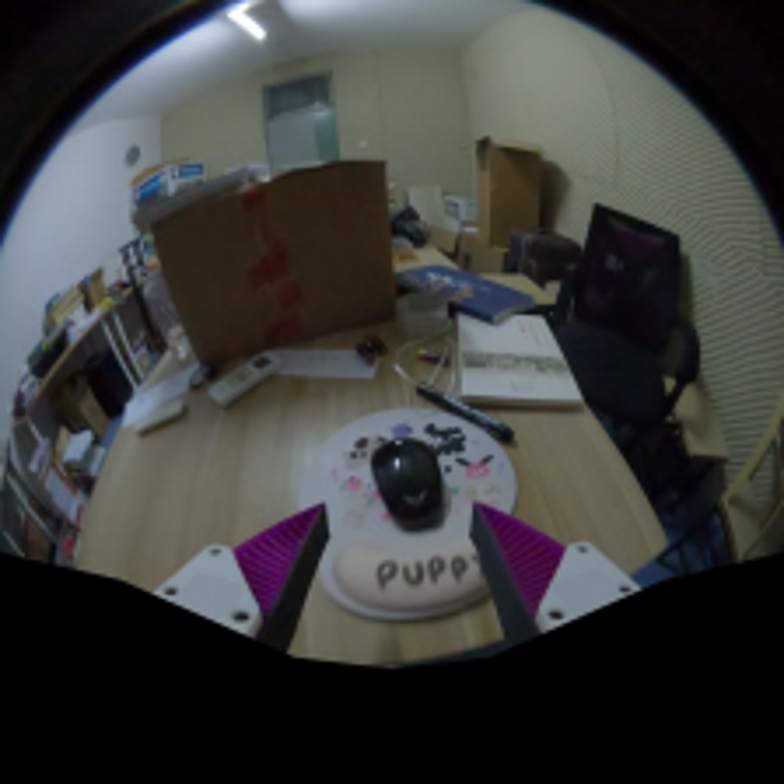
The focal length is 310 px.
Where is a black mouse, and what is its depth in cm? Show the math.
Location: (407, 470)
Edges: (378, 492), (439, 477)
Size in pixels = √((439 − 378)² + (492 − 477)²) = 63 px
Actual size ≈ 5.9 cm
Depth = focal length × actual size ÷ size in pixels = 310 × 5.9 ÷ 63 = 29.0 cm
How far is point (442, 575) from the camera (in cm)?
21.5
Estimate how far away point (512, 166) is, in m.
1.505
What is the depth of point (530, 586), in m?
0.076
